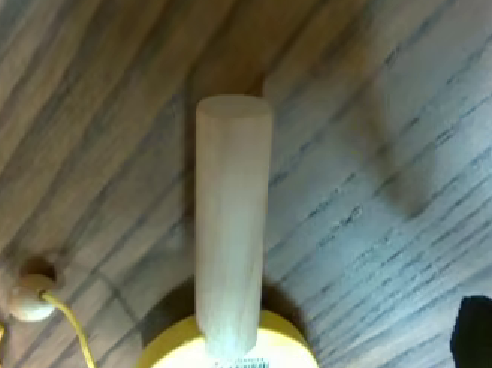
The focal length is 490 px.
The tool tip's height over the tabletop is 26 mm.
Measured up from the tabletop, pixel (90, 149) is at 0 mm.
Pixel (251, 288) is 15 mm above the tabletop.
